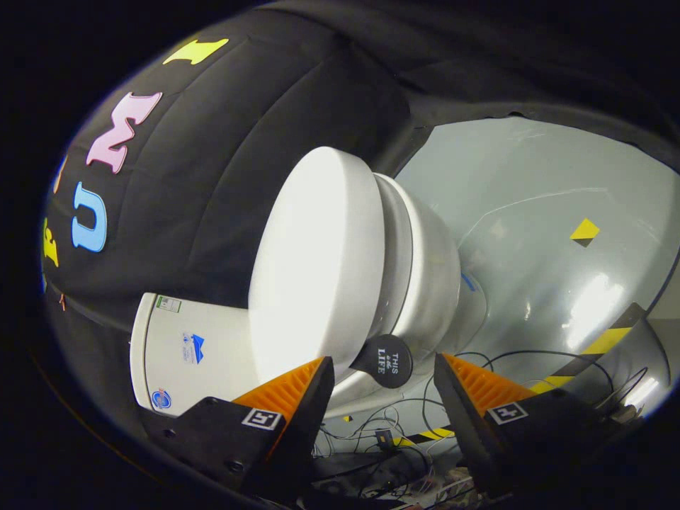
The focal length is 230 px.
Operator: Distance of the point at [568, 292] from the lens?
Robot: 256 millimetres
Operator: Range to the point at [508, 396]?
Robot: 64 millimetres
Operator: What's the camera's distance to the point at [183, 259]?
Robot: 760 millimetres
